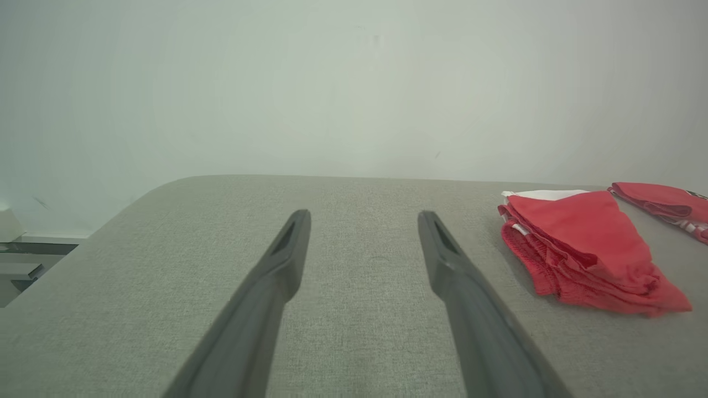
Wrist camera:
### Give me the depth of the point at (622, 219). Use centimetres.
It's roughly 29.1 centimetres from the lens.

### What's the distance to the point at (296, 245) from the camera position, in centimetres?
Its depth is about 8.9 centimetres.

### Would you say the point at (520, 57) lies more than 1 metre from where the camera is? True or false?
False

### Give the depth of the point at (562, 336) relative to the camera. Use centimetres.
Close to 22.8 centimetres.

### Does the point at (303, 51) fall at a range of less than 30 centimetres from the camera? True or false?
False

